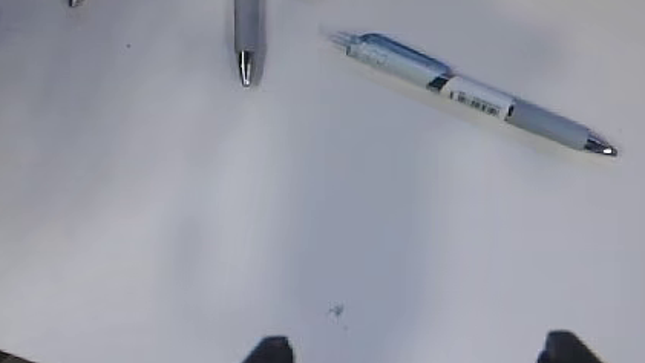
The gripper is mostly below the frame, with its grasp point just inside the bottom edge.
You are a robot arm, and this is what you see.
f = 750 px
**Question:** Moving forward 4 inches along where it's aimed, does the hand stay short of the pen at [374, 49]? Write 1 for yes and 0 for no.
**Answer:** 1

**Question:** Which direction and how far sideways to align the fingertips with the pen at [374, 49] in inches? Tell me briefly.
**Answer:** From here, 0.5 inches to the left.

